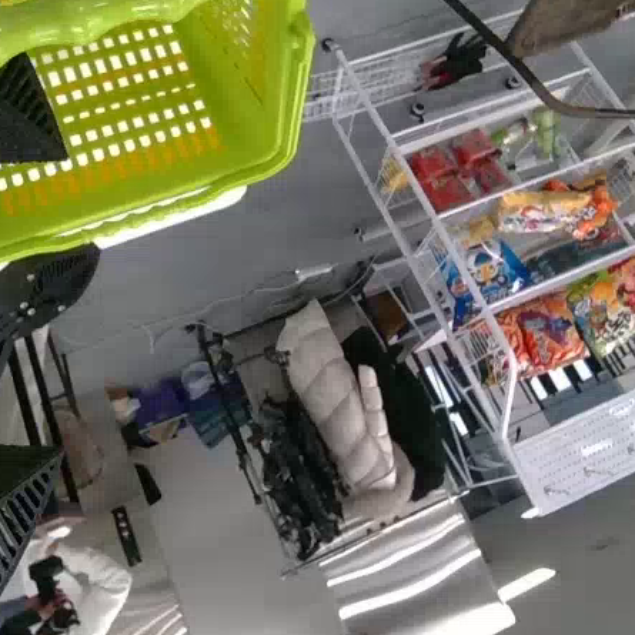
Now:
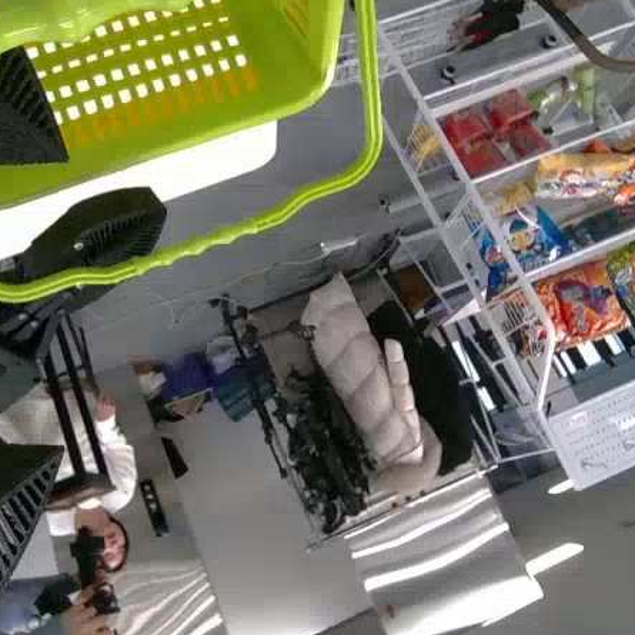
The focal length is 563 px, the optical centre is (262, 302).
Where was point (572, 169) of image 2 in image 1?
[533, 205]
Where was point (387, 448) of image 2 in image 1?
[361, 474]
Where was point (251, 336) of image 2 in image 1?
[227, 362]
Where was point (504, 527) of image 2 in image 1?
[477, 553]
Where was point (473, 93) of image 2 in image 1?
[438, 131]
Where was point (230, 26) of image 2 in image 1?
[196, 92]
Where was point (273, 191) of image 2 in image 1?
[248, 220]
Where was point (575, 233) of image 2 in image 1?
[538, 265]
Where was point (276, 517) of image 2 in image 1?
[250, 544]
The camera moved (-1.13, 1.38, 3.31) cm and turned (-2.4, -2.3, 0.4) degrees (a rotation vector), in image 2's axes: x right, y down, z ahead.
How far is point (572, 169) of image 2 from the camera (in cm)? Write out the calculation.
Same point in image 1: (533, 205)
Lens distortion: small
With the camera's turn undone = (533, 205) rotated by (2.4, 2.3, -0.4) degrees = (563, 176)
Shift in x = 563 - 572 = -9 px, too small to triangulate
Depth by eye ≈ 147.9 cm
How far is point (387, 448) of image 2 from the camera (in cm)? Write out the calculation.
Same point in image 1: (361, 474)
Lens distortion: small
With the camera's turn undone = (361, 474) rotated by (2.4, 2.3, -0.4) degrees = (384, 449)
Shift in x = 384 - 387 = -3 px, too small to triangulate
Depth by eye ≈ 331.7 cm
